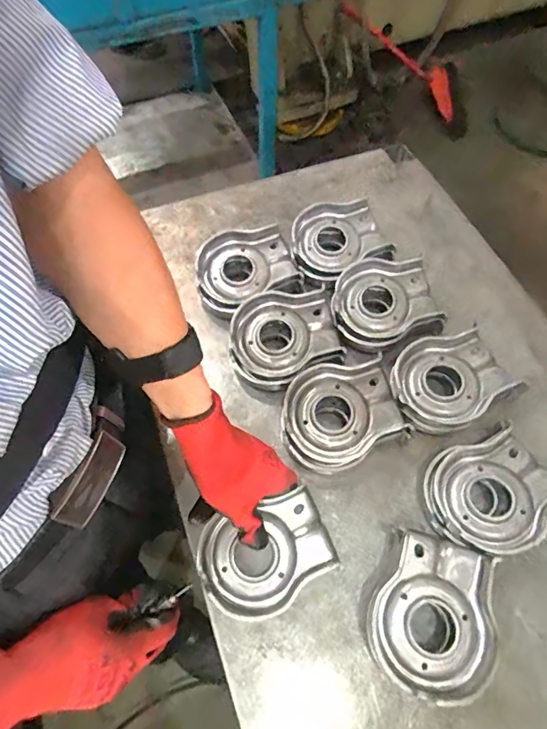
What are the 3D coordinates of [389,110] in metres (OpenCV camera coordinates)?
(0.522, -1.142, 2.016)

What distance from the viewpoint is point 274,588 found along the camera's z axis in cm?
42.0

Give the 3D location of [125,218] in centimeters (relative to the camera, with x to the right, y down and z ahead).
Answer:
(-9.3, -9.2, 28.2)

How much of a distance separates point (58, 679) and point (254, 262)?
0.460 meters

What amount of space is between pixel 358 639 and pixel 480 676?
10.2cm

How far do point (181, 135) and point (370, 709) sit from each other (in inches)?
71.80

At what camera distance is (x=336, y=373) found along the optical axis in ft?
1.614

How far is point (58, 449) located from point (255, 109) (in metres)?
2.142

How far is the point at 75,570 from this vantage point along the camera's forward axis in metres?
0.361

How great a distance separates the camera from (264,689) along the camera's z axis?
392 millimetres

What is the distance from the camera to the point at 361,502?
1.523 feet

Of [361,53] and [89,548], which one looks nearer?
[89,548]

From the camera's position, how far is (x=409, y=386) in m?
0.501

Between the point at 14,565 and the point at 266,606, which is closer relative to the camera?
the point at 14,565

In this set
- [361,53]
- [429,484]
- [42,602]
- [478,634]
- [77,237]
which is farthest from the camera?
[361,53]

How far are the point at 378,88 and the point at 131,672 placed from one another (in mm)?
2295

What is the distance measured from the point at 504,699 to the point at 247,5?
131.0cm

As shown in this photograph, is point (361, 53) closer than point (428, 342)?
No

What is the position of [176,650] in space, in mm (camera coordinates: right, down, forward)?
(-206, 610, 956)

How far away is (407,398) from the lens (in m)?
0.495

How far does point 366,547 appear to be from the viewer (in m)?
0.447

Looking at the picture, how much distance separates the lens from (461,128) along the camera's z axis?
198.1cm

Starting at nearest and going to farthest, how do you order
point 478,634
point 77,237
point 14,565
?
point 77,237, point 14,565, point 478,634
